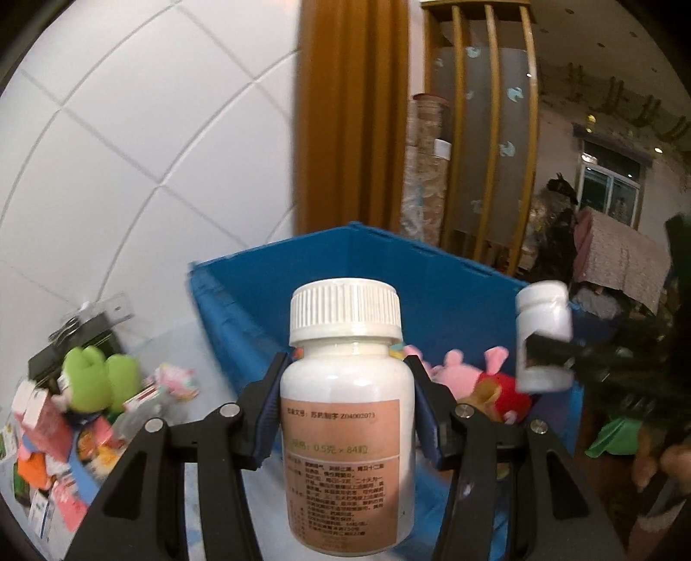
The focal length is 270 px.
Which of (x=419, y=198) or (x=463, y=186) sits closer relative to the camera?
(x=419, y=198)

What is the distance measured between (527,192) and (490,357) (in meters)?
1.058

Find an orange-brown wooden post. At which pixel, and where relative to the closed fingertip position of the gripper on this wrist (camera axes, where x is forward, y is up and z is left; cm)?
(458, 108), offset (95.2, 102.8, -61.8)

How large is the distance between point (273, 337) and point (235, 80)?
2.457 feet

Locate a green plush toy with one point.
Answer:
(97, 380)

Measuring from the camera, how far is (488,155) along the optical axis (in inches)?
44.14

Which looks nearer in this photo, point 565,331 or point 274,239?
point 565,331

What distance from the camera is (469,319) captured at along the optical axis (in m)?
0.473

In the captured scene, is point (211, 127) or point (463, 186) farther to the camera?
point (463, 186)

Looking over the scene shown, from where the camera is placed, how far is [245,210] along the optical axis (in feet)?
2.543

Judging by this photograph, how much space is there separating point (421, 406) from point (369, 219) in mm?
962

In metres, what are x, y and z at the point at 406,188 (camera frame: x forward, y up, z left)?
(1.102, 0.461, -0.278)

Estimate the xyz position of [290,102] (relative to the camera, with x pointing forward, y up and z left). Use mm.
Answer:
(710, 635, 179)

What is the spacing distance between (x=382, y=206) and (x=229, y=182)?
60.1 cm

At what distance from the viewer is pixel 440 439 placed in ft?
0.222

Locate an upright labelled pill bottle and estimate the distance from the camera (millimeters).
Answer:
[346, 414], 77 millimeters

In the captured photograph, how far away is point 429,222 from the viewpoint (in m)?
1.238

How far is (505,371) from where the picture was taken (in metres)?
0.425

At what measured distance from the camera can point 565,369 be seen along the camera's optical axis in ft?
0.363

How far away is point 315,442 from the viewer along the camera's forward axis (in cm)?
7.7
